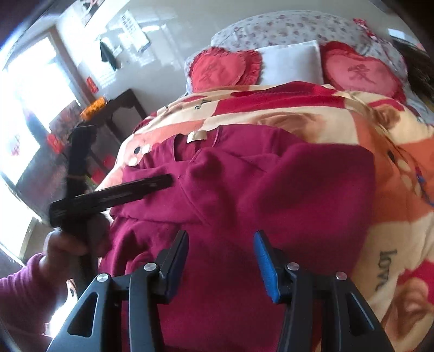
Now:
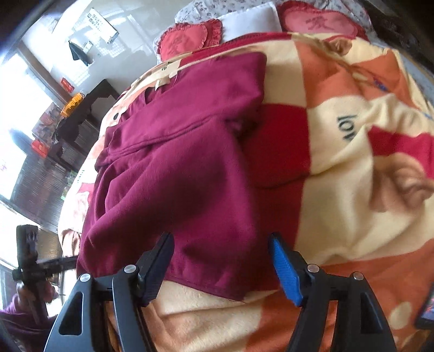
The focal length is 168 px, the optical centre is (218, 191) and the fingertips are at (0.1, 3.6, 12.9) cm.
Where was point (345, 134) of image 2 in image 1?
[380, 272]
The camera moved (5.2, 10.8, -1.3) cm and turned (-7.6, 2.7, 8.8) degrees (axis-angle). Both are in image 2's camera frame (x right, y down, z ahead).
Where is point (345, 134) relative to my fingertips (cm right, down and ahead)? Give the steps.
Match in image 1: (380, 272)
Lens distortion: too large to triangulate
Estimated depth ≈ 13.2 cm
Right of the camera ≈ 13.4 cm
Down from the camera ≈ -6.0 cm
Offset = (right, down, depth) − fingertips = (13.4, -6.0, 13.2) − (0.1, 3.6, 12.9) = (13.3, -9.6, 0.3) cm
If I closed now, would that point be between the fingertips? no
